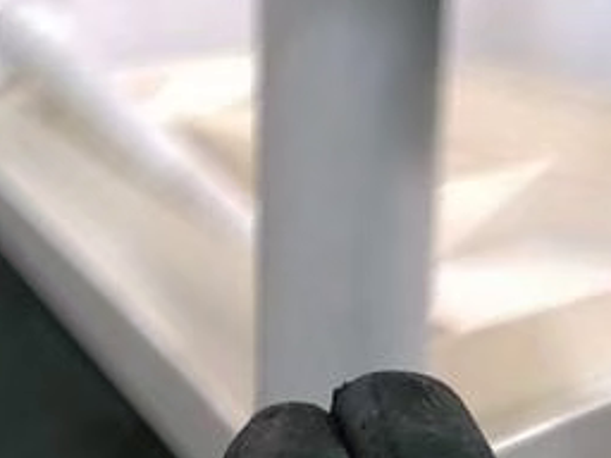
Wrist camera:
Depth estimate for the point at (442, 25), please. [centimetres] About 16.4 cm.
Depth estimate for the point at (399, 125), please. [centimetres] About 16.5 cm.
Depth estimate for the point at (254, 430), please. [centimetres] About 8.6 cm.
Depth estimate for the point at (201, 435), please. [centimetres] About 23.4 cm.
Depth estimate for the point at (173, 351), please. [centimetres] About 24.8 cm.
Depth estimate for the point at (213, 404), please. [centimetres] About 22.4 cm.
